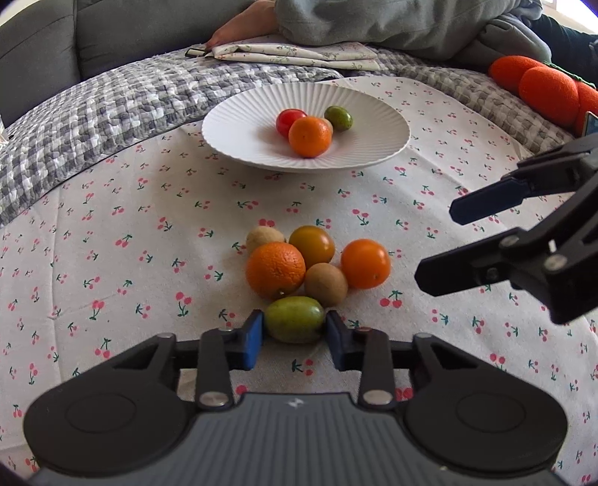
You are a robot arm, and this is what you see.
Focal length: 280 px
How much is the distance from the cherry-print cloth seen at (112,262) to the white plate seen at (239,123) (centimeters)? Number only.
19.7
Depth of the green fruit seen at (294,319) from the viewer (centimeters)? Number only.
13.9
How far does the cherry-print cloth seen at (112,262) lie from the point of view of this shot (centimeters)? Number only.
20.0
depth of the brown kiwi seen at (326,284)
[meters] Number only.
0.164
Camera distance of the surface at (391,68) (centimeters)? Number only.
46.0
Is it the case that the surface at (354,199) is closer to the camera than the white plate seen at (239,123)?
Yes.
